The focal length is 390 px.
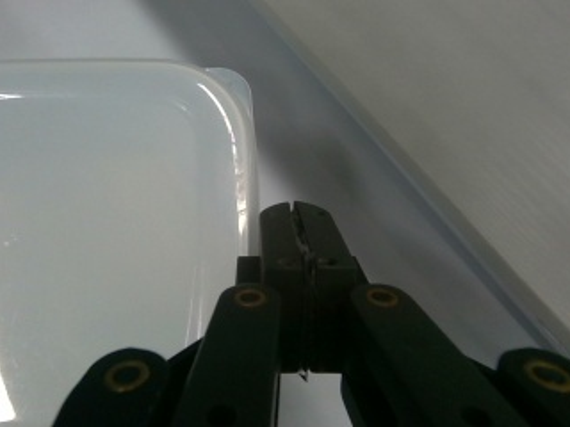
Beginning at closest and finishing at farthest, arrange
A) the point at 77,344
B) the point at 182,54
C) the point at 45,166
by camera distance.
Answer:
the point at 77,344 → the point at 45,166 → the point at 182,54

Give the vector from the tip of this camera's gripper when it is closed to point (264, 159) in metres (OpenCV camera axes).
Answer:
(-0.011, -0.031, 0.062)

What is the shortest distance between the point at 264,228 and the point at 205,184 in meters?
0.074

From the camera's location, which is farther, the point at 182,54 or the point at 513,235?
the point at 182,54

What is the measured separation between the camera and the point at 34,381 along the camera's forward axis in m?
0.141

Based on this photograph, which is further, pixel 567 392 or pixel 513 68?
pixel 513 68

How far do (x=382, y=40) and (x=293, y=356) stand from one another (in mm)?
151

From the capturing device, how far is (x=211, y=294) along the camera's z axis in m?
0.155

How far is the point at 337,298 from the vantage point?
79 mm

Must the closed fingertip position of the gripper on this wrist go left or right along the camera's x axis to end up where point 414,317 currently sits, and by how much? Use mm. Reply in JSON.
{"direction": "right", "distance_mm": 21}

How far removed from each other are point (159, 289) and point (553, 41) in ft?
0.658

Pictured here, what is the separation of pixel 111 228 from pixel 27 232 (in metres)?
0.037

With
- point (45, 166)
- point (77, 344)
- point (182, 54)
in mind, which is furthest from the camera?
point (182, 54)

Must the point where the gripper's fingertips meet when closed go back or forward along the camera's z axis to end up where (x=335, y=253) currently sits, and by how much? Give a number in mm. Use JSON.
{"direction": "back", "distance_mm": 28}

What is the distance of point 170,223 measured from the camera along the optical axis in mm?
161

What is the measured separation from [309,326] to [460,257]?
108 mm

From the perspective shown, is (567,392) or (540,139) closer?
(567,392)

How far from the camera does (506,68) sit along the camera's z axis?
0.173m

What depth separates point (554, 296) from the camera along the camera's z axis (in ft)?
0.473

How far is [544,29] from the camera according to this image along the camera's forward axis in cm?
17.9

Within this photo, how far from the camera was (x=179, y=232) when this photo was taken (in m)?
0.161

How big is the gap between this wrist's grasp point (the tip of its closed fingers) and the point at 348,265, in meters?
0.035

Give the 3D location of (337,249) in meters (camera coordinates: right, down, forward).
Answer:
(0.011, 0.008, 0.086)

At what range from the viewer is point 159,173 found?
0.545 ft

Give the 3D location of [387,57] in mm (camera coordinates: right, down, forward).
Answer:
(45, -69, 174)

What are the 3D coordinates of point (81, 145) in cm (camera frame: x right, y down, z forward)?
(-9.2, -3.1, 16.9)

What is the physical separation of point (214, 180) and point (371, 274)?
3.01 inches
